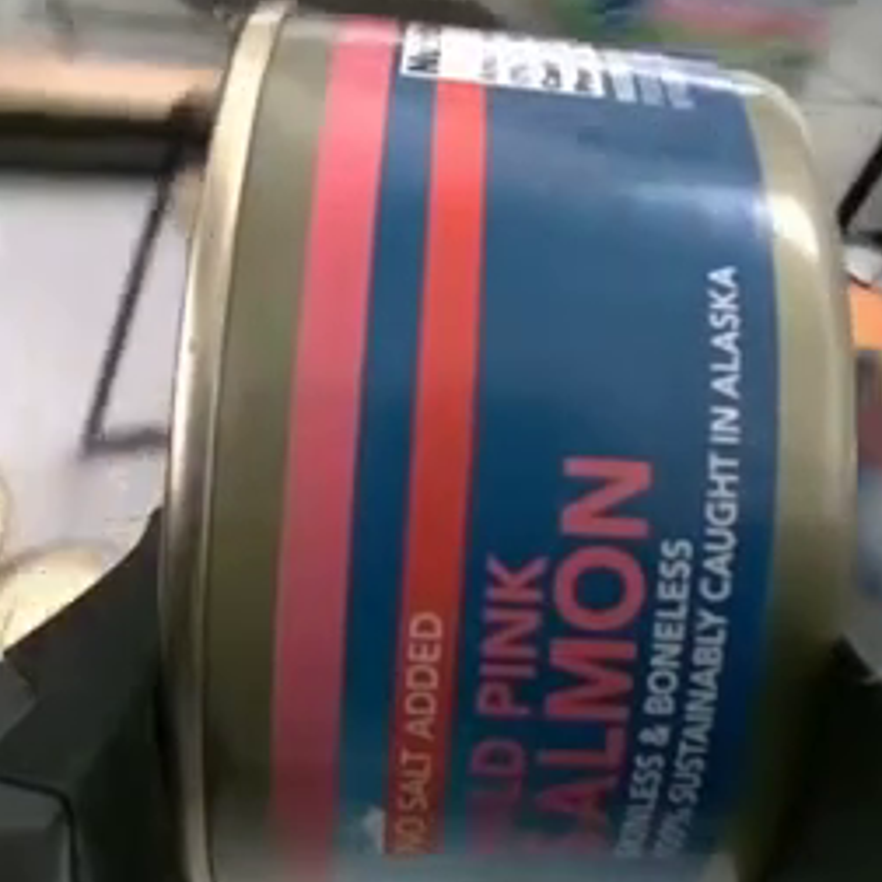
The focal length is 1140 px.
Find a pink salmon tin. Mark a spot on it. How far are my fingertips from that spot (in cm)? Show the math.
Where the fingertips would meet: at (453, 568), depth ≈ 10.9 cm
Pink salmon tin: at (502, 467), depth ≈ 7.6 cm
Ahead = object depth − fingertip depth = 7.6 − 10.9 = -3.3 cm
Right of the fingertips ≈ 0.0 cm
Down from the fingertips ≈ -1.2 cm
Distance = √(ahead² + right² + down²) = √((-3.3)² + 0.0² + (-1.2)²) = 3.5 cm
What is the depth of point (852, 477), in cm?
8.1
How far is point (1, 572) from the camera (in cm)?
40.9
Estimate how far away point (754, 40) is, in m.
0.298
